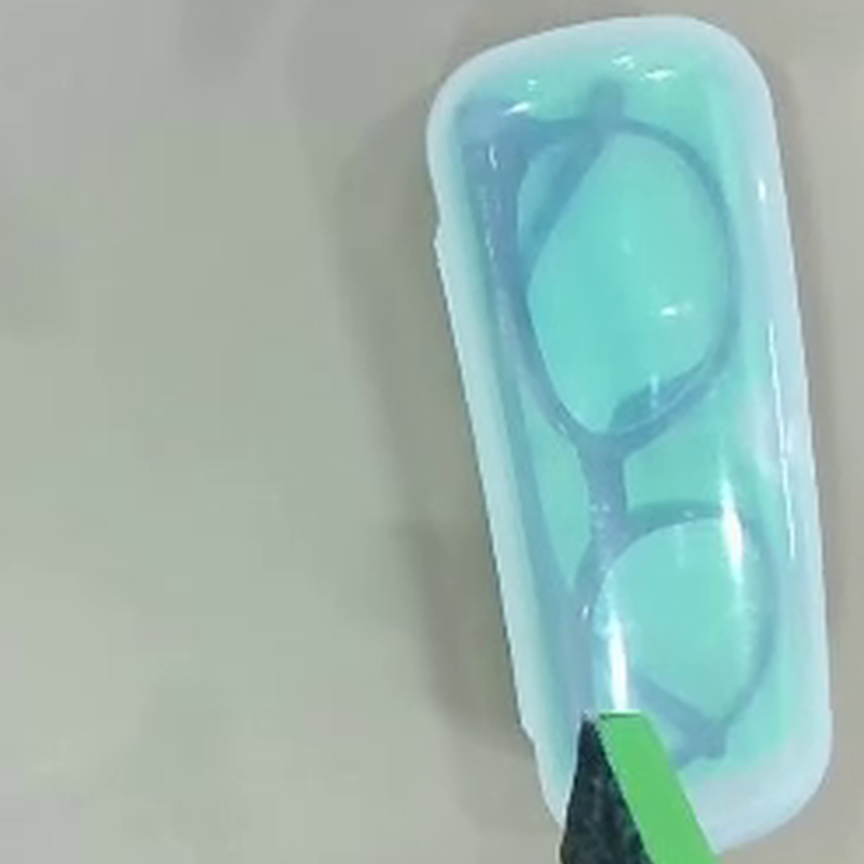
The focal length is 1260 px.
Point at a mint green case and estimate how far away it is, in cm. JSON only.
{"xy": [627, 421], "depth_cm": 22.7}
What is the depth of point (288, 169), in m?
0.235
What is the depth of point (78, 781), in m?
0.279
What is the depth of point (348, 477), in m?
0.253
